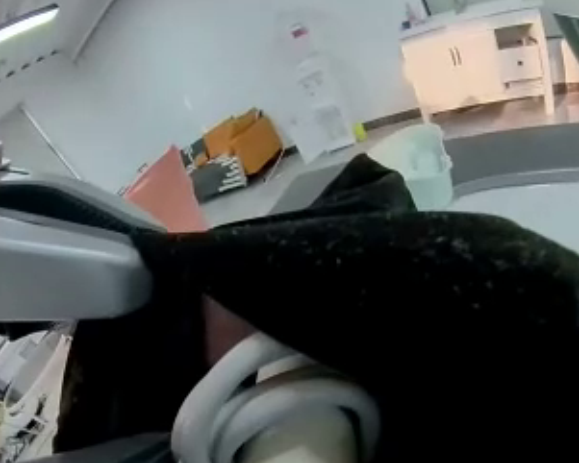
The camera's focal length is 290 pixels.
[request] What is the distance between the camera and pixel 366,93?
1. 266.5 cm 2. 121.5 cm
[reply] 1.
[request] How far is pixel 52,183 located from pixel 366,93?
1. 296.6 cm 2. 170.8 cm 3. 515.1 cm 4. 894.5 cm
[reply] 1.
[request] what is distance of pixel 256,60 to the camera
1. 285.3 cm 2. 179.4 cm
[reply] 1.
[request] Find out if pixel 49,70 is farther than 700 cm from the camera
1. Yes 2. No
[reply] 2.
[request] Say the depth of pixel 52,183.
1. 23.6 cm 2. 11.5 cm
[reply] 2.
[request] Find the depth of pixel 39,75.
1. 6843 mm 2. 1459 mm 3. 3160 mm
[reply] 3.
